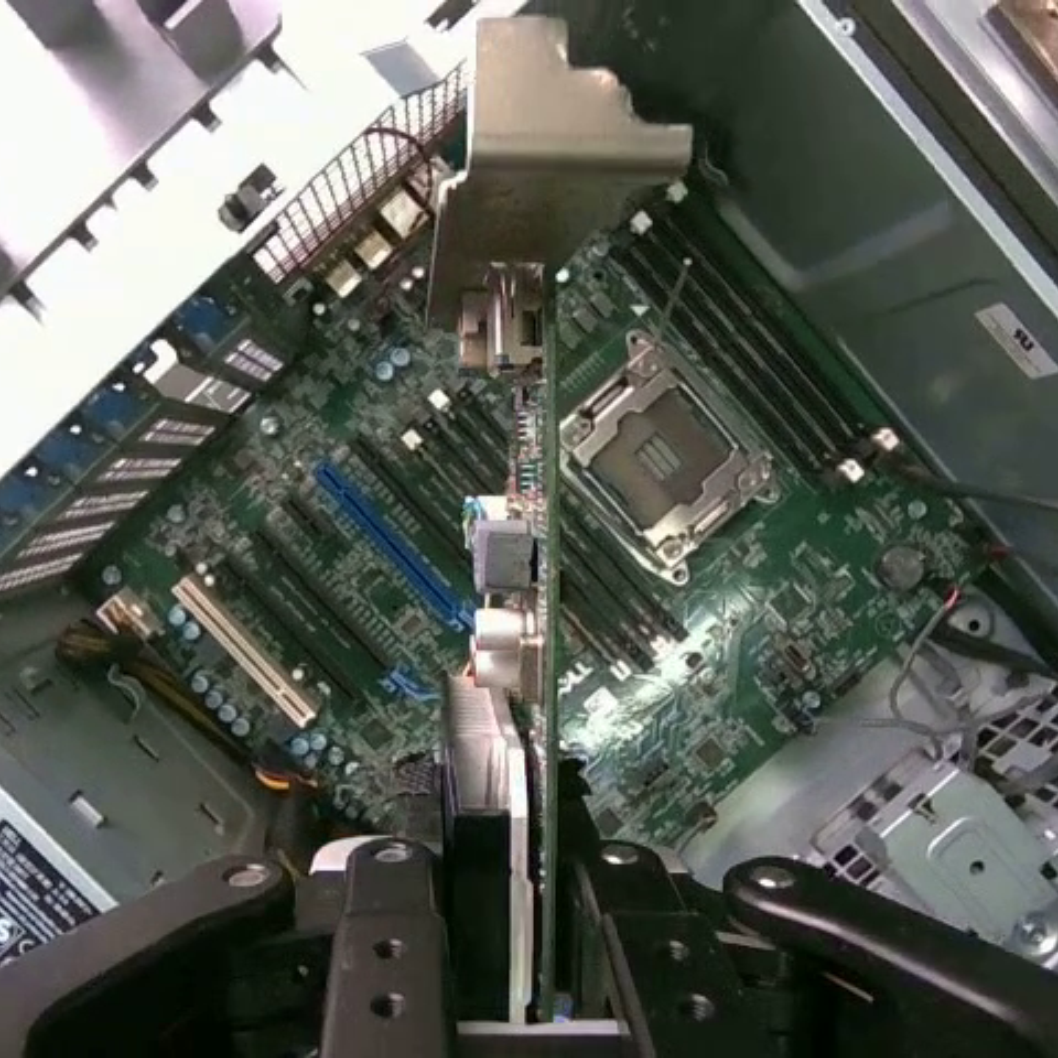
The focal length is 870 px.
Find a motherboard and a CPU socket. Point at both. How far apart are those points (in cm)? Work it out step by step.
Motherboard: pixel (741, 571), depth ~ 40.0 cm
CPU socket: pixel (657, 450), depth ~ 39.3 cm
Gap across the image ~ 6.8 cm
Depth gap = 40.0 - 39.3 = 0.7 cm
Total distance = sqrt(gap across the image**2 + depth gap**2) = sqrt(6.8**2 + 0.7**2) = 6.8 cm
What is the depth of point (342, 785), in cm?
40.4
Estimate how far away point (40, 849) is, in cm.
26.1
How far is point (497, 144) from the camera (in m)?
0.095
